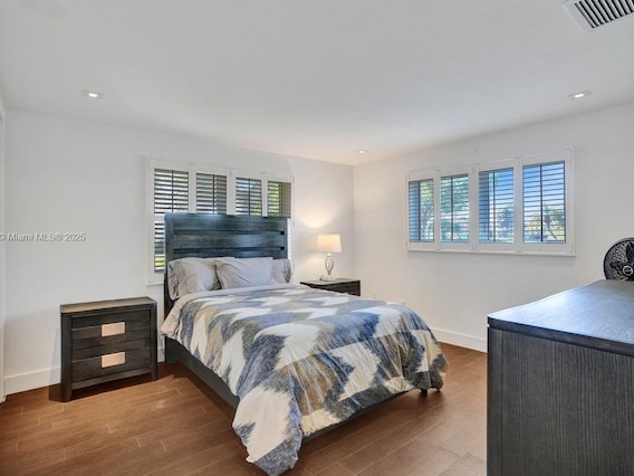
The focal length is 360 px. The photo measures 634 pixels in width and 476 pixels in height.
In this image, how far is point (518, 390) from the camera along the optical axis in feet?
2.65

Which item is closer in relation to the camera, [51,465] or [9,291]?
[51,465]

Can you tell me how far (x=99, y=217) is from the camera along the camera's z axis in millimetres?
3442

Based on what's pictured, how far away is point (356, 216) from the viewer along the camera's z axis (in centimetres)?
557

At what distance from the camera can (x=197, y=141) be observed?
13.3 ft

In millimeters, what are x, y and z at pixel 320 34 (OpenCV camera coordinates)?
(20, -1138, 2026)

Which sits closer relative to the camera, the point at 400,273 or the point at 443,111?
the point at 443,111

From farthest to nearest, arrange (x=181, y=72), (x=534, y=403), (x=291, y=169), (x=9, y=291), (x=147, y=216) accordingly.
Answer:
(x=291, y=169), (x=147, y=216), (x=9, y=291), (x=181, y=72), (x=534, y=403)

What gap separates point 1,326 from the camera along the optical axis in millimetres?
2927

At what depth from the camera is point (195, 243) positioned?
154 inches

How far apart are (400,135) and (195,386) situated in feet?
10.7

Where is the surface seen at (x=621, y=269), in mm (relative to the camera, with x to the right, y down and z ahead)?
(1964, 206, 2420)

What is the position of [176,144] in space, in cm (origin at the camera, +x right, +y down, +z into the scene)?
(-154, -102, 392)

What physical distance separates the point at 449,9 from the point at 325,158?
3.28 metres

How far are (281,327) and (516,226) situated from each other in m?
2.82

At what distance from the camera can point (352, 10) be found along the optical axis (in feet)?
5.98

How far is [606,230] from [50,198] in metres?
4.98

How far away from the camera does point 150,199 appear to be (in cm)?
369

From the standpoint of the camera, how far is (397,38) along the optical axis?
6.84 ft

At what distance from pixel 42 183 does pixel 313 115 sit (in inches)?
98.7

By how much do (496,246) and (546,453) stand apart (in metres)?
3.56

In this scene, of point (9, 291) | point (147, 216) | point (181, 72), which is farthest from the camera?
point (147, 216)

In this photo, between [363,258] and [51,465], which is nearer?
[51,465]
